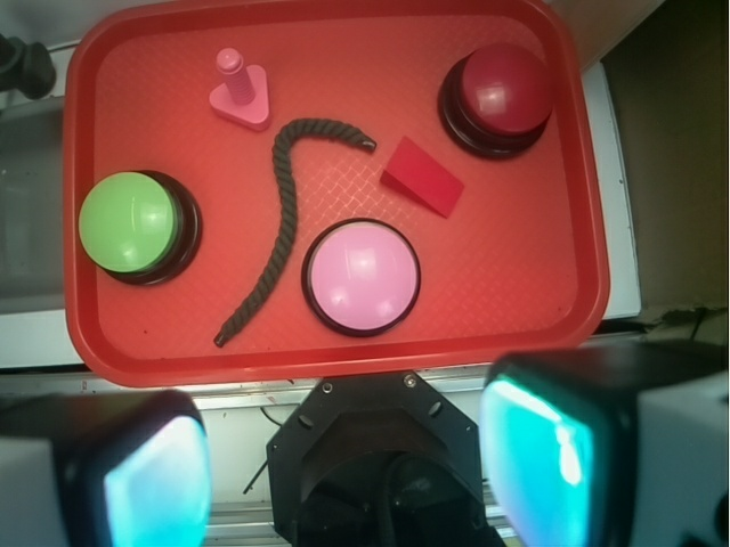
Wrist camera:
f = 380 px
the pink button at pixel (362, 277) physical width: 3in
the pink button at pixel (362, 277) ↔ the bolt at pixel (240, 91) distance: 6in
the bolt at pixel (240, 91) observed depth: 11in
